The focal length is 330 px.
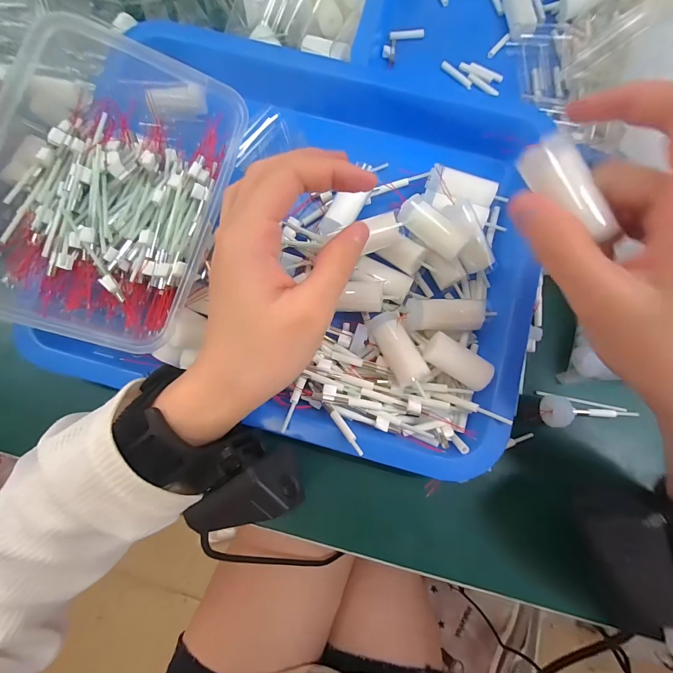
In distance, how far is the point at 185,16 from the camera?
1.120 feet

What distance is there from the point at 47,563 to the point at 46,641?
0.06 m

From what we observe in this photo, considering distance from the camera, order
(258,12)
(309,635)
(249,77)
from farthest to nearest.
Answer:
(309,635)
(258,12)
(249,77)

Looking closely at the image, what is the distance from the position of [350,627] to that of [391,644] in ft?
0.16

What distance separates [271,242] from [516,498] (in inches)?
8.88

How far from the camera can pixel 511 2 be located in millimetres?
301

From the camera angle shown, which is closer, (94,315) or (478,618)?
(94,315)

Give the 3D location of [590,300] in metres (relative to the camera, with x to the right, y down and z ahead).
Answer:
(0.105, -0.015, 0.137)

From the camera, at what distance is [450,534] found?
21.6 centimetres

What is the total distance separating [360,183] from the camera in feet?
0.53

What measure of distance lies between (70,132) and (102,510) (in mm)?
214

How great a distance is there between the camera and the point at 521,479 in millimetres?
223

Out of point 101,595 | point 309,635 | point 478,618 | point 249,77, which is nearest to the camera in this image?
point 249,77

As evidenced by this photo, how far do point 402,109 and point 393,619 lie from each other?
51.4 centimetres

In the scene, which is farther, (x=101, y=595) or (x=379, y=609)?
(x=101, y=595)

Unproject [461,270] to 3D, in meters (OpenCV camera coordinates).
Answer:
(0.087, -0.046, 0.233)

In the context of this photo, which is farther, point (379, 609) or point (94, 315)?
point (379, 609)

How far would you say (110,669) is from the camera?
780 millimetres

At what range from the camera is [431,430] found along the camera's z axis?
0.677ft

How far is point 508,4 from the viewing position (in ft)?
0.99

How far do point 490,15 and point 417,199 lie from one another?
24.1 centimetres

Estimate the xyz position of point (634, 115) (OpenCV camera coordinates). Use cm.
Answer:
(11.5, -8.5, 13.0)

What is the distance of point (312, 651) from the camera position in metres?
0.34
